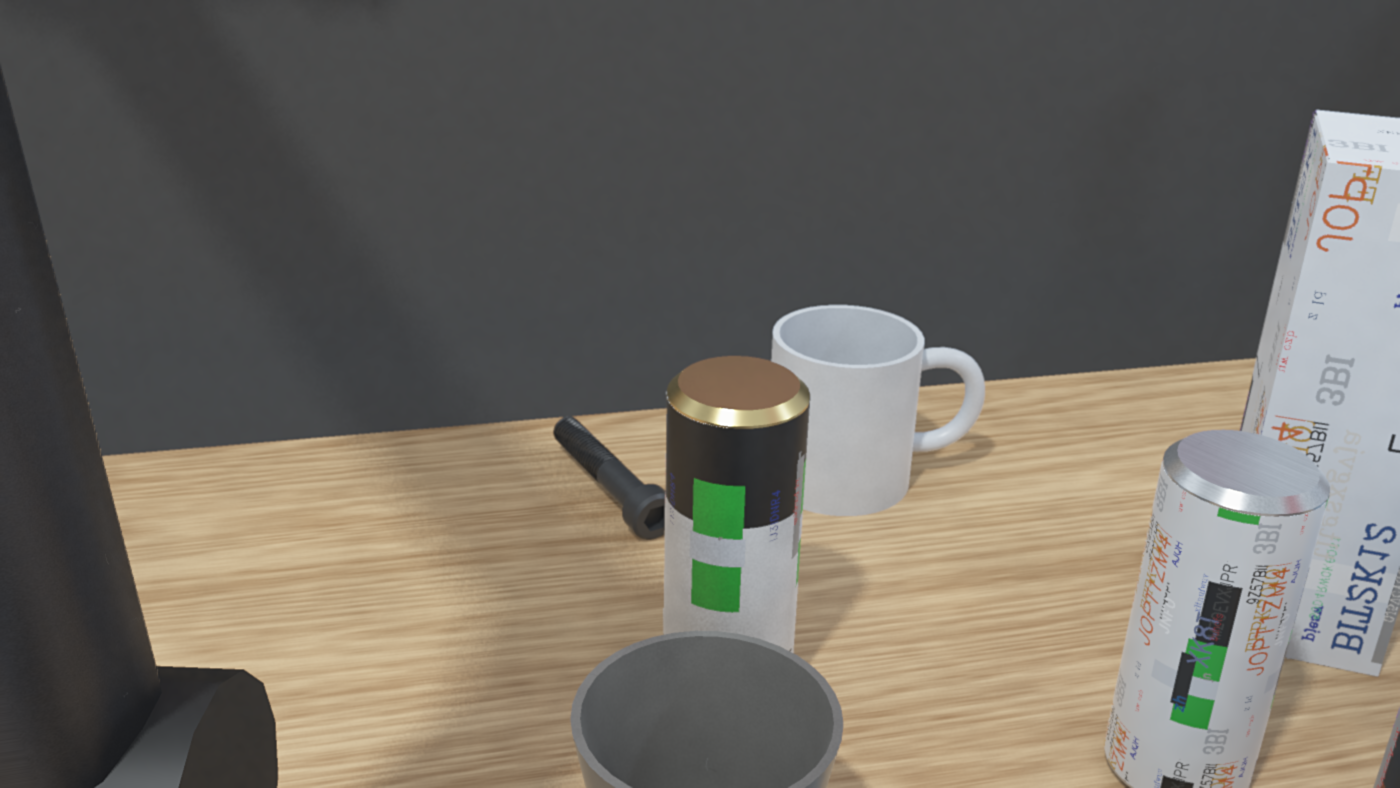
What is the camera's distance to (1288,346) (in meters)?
0.516

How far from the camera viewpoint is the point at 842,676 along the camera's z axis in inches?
21.86

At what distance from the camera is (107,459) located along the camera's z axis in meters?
0.699

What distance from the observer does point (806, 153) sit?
86.1 cm

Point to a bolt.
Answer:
[615,479]

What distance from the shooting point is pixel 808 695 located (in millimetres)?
439

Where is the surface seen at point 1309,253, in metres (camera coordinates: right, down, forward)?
(0.226, -0.052, 0.499)

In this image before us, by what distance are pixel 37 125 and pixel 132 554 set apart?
0.280 metres

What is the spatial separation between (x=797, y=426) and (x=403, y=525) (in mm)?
248

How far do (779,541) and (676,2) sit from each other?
1.365ft

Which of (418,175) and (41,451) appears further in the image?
(418,175)

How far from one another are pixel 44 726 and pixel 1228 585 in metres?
0.350

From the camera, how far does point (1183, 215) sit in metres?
0.945

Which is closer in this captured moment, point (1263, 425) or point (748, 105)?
point (1263, 425)

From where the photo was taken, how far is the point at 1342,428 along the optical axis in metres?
0.522

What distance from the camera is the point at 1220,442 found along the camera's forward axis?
1.515 feet

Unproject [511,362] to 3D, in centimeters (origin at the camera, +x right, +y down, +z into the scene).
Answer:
(-12.3, -2.1, 88.0)

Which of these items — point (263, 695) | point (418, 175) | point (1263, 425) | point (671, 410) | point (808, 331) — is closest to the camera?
point (263, 695)

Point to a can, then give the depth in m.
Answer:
[1213,609], 0.448 m
